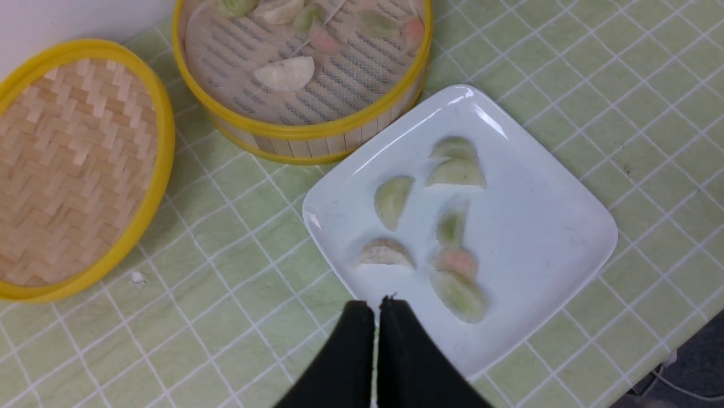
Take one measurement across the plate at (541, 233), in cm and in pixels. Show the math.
Physical span ≈ 23.5 cm
Edges: (371, 140), (545, 321)
Apparent span = √((545 - 371)² + (321 - 140)²) = 251 px
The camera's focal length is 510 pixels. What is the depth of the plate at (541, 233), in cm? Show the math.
Distance = focal length × physical span / apparent span = 510 × 23.5 / 251 = 47.7 cm
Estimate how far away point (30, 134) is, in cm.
52.5
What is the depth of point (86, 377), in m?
0.46
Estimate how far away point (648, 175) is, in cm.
51.4
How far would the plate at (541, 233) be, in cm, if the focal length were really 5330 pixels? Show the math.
Distance = focal length × physical span / apparent span = 5330 × 23.5 / 251 = 499.0 cm
